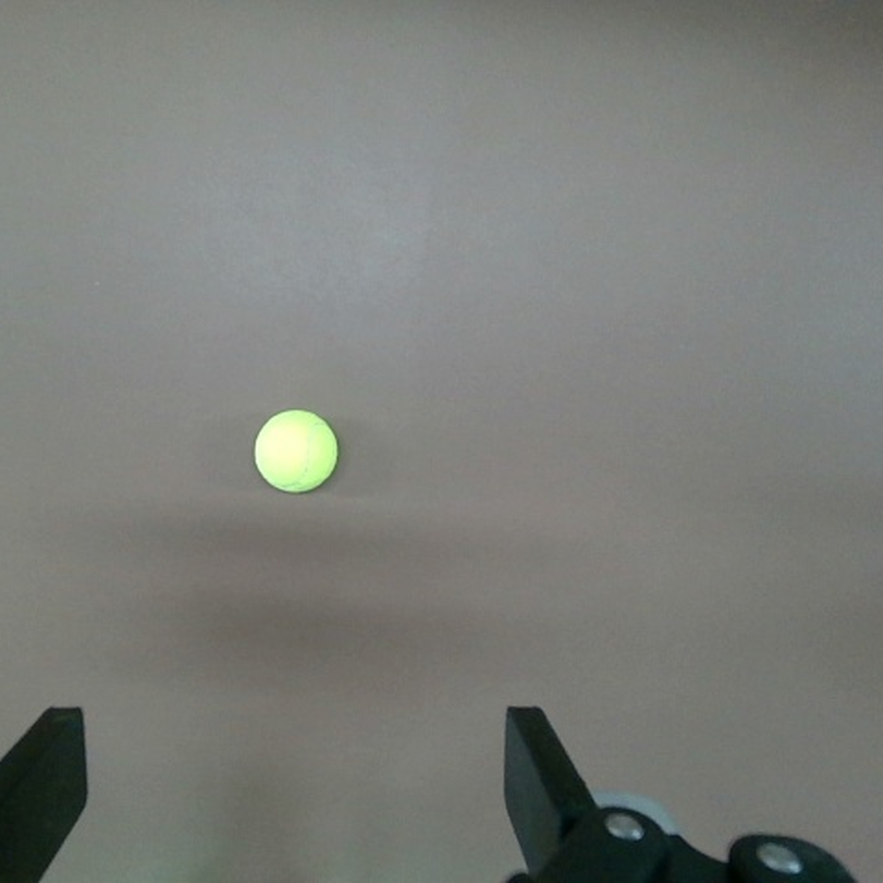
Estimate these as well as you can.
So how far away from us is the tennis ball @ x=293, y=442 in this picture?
56 cm.

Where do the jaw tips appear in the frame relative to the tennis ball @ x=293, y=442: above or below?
Below.

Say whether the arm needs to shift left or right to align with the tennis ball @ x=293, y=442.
Left.

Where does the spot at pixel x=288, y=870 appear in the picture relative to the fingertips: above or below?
Below.

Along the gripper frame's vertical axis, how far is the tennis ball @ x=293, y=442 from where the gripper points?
3 cm up.

